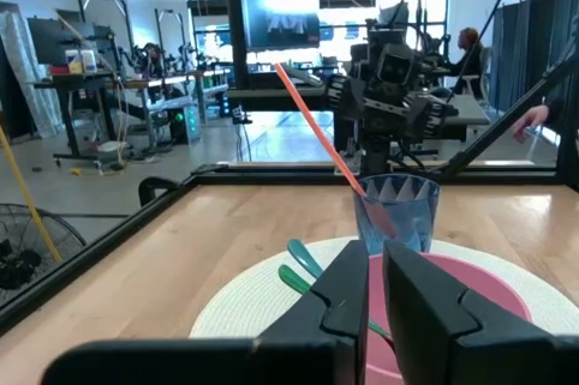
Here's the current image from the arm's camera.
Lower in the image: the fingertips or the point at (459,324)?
The point at (459,324) is lower in the image.
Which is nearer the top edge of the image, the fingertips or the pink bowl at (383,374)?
The fingertips are closer to the top edge than the pink bowl at (383,374).
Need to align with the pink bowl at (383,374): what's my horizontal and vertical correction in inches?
Right: 1 inch, down: 5 inches.
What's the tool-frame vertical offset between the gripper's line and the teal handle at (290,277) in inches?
Down: 4 inches.
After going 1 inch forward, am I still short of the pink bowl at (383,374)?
Yes.
